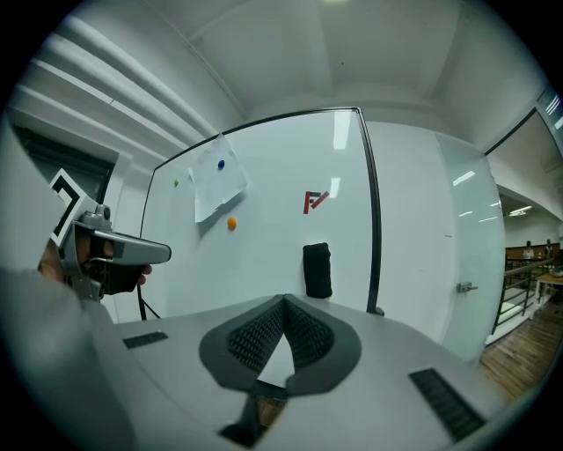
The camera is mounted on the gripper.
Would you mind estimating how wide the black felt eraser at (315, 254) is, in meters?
0.052 m or so.
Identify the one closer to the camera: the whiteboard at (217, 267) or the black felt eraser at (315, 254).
The black felt eraser, by the look of it.
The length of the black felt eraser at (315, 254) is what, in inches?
I'd guess 4.4 in.
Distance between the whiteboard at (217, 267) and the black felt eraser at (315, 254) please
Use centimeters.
Somewhere around 29.4 cm.
